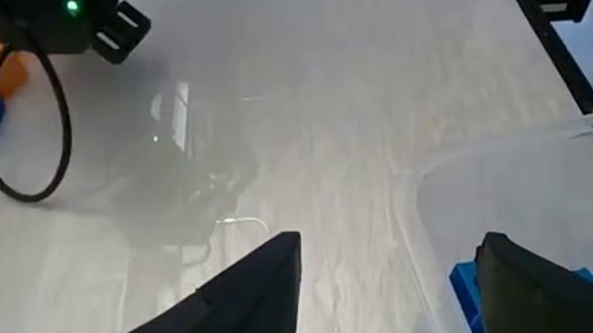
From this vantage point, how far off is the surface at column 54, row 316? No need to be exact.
~339mm
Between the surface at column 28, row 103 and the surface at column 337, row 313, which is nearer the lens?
the surface at column 337, row 313
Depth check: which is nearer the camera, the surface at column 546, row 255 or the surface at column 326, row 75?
the surface at column 546, row 255
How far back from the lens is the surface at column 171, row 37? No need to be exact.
~525mm
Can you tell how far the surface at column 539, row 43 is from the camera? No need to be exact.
~482mm
